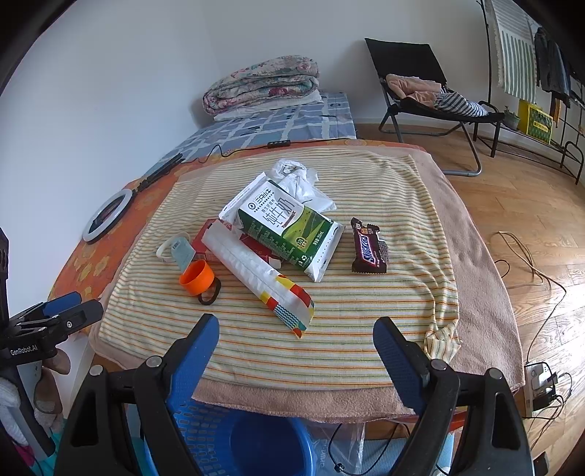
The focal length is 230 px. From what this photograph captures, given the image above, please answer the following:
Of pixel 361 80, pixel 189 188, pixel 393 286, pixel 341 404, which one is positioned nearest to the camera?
pixel 341 404

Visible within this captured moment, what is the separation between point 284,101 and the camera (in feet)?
3.714

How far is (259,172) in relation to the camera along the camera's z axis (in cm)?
47.2

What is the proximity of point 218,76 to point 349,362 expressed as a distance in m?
2.106

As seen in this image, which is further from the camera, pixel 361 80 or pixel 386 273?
pixel 361 80

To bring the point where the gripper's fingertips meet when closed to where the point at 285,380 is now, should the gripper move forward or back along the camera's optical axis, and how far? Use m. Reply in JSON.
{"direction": "forward", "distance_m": 0.067}

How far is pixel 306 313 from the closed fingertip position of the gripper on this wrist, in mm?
103

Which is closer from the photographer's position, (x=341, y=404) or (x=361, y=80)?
(x=341, y=404)

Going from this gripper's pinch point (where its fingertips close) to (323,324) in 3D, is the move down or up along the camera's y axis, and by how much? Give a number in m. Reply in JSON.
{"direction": "down", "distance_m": 0.039}

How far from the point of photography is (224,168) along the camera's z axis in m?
0.517

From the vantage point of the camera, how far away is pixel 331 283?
0.262 m

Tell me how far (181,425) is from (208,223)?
361 millimetres

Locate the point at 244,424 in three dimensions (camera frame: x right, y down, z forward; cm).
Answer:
(-11.3, 38.2, 39.0)

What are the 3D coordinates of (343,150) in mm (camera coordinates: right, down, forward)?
(114, -239, 469)

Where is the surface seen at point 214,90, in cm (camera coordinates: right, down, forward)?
(-49.1, -101.4, 105.2)

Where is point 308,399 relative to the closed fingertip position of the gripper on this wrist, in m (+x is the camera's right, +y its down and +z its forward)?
(0.012, 0.102, 0.055)

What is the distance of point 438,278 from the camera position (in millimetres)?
233

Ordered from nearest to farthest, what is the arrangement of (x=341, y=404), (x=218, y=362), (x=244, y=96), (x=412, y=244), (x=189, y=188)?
(x=341, y=404) → (x=218, y=362) → (x=412, y=244) → (x=189, y=188) → (x=244, y=96)

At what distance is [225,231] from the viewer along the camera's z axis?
11.93 inches

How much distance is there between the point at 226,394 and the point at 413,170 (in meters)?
0.499

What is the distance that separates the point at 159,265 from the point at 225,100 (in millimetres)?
1275

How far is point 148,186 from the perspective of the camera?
653mm

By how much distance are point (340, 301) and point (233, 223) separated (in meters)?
0.163

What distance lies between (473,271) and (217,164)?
0.619 m

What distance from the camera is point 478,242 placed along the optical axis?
0.262m

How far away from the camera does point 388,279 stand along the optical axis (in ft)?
0.822

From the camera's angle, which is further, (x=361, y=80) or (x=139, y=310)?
(x=361, y=80)
